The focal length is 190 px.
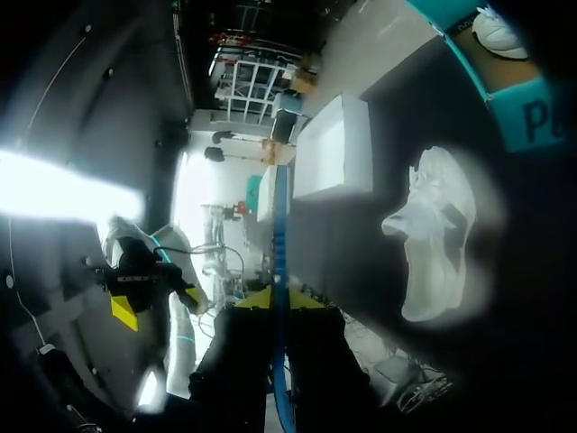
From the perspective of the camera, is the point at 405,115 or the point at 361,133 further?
the point at 361,133

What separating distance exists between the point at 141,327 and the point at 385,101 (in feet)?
17.87

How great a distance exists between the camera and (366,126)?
46.4cm

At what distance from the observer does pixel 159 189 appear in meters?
4.07

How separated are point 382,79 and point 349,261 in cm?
56.3

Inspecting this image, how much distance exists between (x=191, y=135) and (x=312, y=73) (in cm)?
342.3

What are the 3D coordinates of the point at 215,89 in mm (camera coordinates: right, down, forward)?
(-1726, -3300, 3893)

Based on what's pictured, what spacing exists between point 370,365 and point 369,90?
5.954 ft

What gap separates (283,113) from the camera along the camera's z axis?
1485mm

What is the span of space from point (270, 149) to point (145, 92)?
332.8cm

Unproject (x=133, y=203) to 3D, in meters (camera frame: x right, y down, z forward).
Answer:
(-3.137, -0.298, 3.110)

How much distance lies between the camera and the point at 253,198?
1.85m

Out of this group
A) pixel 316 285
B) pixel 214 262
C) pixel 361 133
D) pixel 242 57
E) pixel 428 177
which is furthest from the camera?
pixel 242 57

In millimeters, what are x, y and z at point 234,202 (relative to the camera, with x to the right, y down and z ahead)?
(-1141, -358, 4432)

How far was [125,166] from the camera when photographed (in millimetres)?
2558

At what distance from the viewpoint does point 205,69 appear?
330.6cm

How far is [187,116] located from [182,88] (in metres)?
0.91

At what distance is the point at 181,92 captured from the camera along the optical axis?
3399mm

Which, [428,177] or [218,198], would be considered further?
[218,198]

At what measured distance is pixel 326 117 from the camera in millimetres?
577

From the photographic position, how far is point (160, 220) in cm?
409.8

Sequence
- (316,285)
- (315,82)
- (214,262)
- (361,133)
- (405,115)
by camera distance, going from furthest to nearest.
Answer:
(315,82), (214,262), (316,285), (361,133), (405,115)

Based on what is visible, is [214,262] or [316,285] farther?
[214,262]
